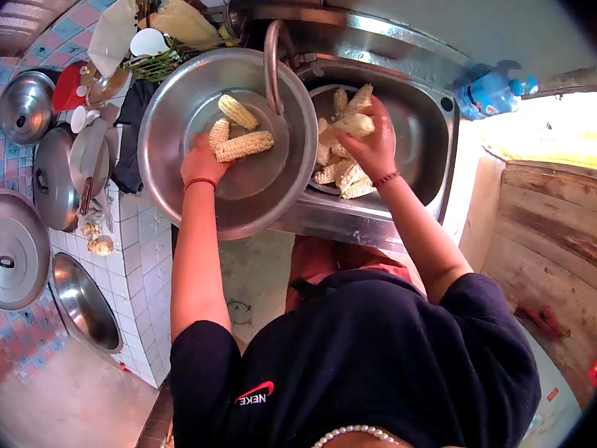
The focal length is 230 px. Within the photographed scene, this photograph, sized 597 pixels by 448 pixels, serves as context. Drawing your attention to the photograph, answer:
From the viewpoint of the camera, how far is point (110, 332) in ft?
2.569

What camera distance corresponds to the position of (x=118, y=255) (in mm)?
593

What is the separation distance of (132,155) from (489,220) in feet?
6.813

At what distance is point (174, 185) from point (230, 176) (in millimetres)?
144

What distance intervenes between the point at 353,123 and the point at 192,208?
0.308 metres

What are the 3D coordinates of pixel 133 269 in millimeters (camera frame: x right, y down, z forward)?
(-594, 165, 663)

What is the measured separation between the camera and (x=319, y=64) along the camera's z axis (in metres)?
0.444

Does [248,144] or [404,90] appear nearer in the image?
[248,144]

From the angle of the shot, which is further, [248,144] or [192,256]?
[248,144]

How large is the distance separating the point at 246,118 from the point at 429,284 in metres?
0.488

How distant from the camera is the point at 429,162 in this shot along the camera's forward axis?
55.2 centimetres

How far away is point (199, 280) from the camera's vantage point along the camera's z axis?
32.0 cm

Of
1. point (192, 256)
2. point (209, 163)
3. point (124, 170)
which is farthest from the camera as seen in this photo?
point (124, 170)

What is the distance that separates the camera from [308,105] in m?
0.366

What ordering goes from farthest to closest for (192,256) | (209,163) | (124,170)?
(124,170) → (209,163) → (192,256)

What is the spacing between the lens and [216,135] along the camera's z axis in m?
0.450

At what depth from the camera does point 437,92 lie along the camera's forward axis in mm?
437

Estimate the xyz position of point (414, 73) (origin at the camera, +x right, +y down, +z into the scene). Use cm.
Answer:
(28.8, -36.4, 42.0)

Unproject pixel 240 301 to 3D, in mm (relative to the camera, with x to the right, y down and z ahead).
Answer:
(-390, 529, 1470)

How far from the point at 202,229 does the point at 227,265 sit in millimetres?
1217

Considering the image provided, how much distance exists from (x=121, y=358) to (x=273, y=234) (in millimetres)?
1136

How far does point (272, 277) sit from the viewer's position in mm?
1397

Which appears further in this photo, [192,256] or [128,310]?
[128,310]
